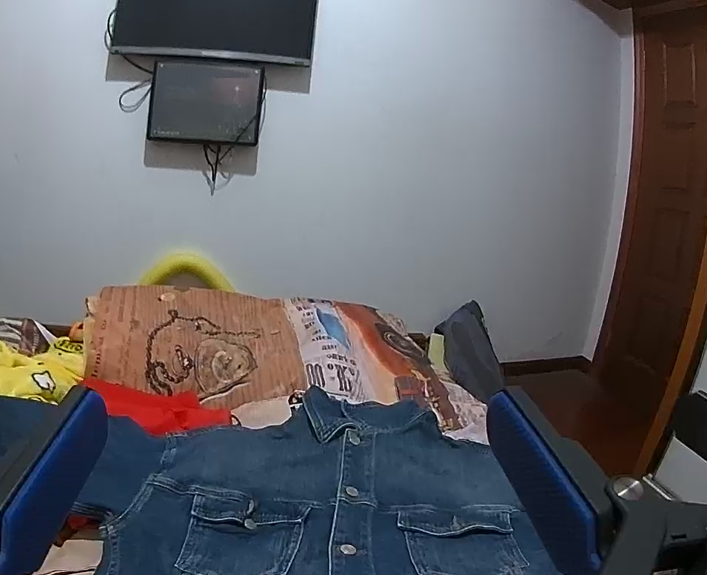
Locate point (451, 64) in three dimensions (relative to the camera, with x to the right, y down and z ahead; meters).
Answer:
(0.433, -0.921, 1.716)

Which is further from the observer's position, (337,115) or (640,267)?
(640,267)

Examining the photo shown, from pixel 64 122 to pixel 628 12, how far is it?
9.295 feet

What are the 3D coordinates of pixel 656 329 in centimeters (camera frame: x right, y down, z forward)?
(150.8, 22.3, 187.9)

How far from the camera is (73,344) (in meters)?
0.699

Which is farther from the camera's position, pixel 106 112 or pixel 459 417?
pixel 106 112

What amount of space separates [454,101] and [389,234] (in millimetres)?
633

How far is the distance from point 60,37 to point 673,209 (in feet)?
9.052

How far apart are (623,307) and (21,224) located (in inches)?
111.03

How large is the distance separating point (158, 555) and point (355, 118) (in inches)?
63.24

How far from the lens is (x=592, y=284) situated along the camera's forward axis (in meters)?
2.274

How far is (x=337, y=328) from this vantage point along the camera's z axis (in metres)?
0.949

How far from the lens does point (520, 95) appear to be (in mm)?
1850

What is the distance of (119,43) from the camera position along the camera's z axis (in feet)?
4.152

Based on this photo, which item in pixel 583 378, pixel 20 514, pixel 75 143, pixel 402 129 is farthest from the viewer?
pixel 583 378

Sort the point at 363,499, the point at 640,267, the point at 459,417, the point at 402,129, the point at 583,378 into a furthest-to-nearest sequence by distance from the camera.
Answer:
the point at 583,378 > the point at 640,267 > the point at 402,129 > the point at 459,417 > the point at 363,499

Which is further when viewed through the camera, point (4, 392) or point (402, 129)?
point (402, 129)

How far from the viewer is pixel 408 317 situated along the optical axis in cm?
196.4

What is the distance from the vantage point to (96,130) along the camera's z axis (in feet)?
4.555

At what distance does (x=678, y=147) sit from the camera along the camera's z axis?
1717 mm

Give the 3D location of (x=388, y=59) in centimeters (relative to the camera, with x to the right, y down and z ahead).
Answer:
(15.8, -89.4, 163.6)

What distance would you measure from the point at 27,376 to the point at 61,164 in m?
1.185

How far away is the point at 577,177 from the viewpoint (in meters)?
2.058
